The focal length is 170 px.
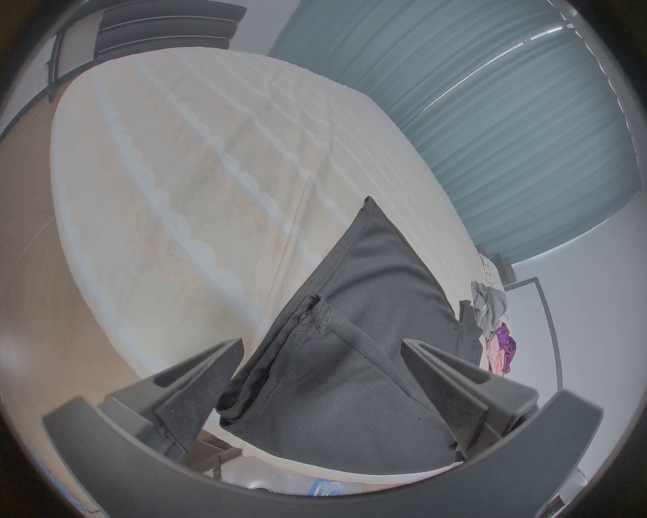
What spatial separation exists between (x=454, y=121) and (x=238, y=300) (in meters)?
1.732

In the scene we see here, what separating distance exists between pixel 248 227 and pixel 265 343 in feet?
0.306

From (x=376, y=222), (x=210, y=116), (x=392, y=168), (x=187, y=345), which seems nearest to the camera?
(x=187, y=345)

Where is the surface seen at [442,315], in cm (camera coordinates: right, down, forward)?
(23.5, 11.0, 29.0)

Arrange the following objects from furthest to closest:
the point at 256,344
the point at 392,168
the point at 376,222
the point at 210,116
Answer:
the point at 392,168, the point at 376,222, the point at 210,116, the point at 256,344

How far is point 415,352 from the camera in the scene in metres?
0.074

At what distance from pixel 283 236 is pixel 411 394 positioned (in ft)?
0.769

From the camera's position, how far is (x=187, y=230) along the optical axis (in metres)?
0.109

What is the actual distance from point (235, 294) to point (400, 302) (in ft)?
0.655

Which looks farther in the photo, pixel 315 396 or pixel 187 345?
pixel 315 396

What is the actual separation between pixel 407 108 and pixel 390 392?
171.2 centimetres

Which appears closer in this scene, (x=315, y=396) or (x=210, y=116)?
(x=315, y=396)

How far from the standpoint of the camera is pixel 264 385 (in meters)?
0.098

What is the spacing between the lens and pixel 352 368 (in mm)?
141

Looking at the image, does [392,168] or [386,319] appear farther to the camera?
[392,168]

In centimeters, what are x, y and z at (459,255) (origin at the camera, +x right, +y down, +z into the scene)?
(53.7, -1.5, 57.8)

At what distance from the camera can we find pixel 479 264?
94.7cm

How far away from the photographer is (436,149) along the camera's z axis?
1123mm

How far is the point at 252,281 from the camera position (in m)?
0.128

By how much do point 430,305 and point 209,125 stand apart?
1.352ft

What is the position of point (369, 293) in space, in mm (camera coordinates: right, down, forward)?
(53, 38, 190)

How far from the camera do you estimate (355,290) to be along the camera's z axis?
0.591 ft

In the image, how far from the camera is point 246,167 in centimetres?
15.8
